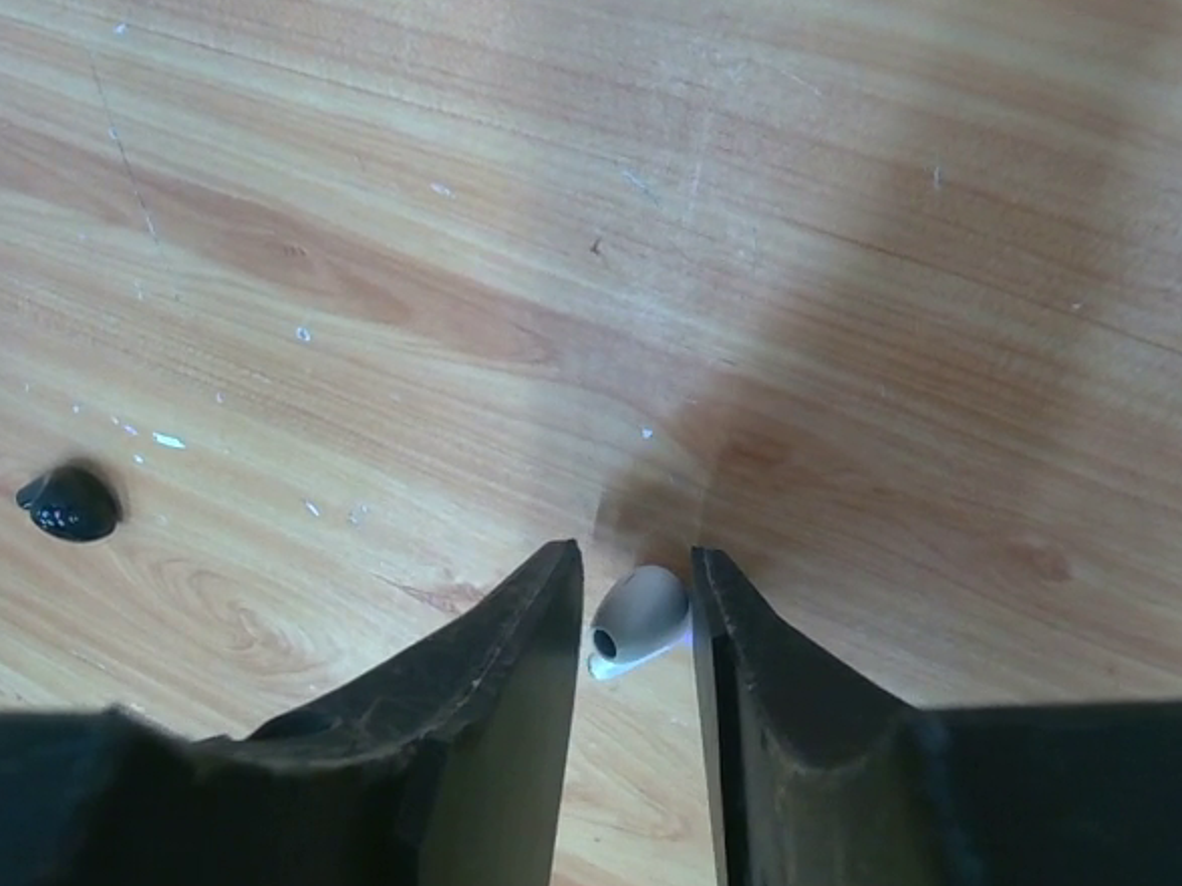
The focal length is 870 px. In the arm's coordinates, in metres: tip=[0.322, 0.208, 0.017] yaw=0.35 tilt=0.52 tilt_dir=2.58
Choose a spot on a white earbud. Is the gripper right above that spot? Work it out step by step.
White earbud: at (641, 615)
Where the gripper would land: (652, 549)
Gap right in the picture ≈ 0.000 m
Gap up in the picture ≈ -0.008 m
Picture right, in the arm's axes = (cos(yaw), sin(yaw)) = (cos(0.35), sin(0.35)) = (0.939, 0.343)
Picture up, in the arm's axes = (-sin(yaw), cos(yaw)) = (-0.343, 0.939)
Move = gap right * picture right + gap up * picture up = 0.000 * (0.939, 0.343) + (-0.008) * (-0.343, 0.939) = (0.003, -0.008) m
Target = tip + move = (0.322, 0.208) + (0.003, -0.008) = (0.325, 0.200) m
Distance to move = sqrt(0.003^2 + (-0.008)^2) = 0.009 m
Lined up (within 0.02 m)? 0.009 < 0.02, so yes
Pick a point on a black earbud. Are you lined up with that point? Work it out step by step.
Black earbud: at (71, 504)
Where the gripper would land: (652, 549)
Gap right in the picture ≈ -0.142 m
Gap up in the picture ≈ -0.013 m (as if seen from straight overhead; perspective puts the point's pixel above the landing spot)
Picture right, in the arm's axes = (cos(yaw), sin(yaw)) = (cos(0.35), sin(0.35)) = (0.939, 0.343)
Picture up, in the arm's axes = (-sin(yaw), cos(yaw)) = (-0.343, 0.939)
Move = gap right * picture right + gap up * picture up = -0.142 * (0.939, 0.343) + (-0.013) * (-0.343, 0.939) = (-0.129, -0.061) m
Target = tip + move = (0.322, 0.208) + (-0.129, -0.061) = (0.193, 0.147) m
Distance to move = sqrt((-0.129)^2 + (-0.061)^2) = 0.143 m
Lined up (within 0.02 m)? 0.143 >= 0.02, so no
